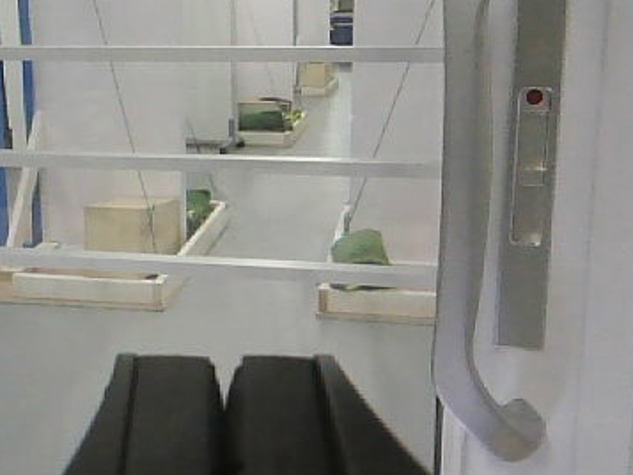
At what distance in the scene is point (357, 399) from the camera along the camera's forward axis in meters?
0.11

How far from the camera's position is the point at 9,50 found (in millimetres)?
539

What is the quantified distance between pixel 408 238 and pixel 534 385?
11.2 cm

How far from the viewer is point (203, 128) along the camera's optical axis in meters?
0.54

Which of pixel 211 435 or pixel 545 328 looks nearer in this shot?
pixel 211 435

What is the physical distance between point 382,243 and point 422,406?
111 millimetres

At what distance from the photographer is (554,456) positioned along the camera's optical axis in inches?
21.81

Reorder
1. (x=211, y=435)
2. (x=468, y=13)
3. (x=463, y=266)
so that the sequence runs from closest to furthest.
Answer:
(x=211, y=435) → (x=468, y=13) → (x=463, y=266)

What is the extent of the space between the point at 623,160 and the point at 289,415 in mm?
439

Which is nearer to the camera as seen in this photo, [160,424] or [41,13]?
[160,424]

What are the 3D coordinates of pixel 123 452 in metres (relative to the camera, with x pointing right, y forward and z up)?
(-0.021, 0.094, -0.023)

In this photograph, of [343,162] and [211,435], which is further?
[343,162]

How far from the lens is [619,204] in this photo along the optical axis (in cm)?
51.0

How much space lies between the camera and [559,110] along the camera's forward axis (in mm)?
490

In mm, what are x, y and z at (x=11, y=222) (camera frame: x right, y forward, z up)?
(-199, 558, 9)

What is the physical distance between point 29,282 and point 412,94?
10.85 inches

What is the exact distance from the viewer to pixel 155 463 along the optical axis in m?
0.09

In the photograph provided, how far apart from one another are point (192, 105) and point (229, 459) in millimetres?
454

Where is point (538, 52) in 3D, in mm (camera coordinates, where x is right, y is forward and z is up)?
(116, 477, 98)

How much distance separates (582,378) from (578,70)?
0.601ft

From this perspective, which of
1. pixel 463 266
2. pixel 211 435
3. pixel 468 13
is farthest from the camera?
pixel 463 266

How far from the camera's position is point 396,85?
51.3 cm

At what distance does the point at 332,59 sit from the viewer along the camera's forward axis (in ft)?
1.74
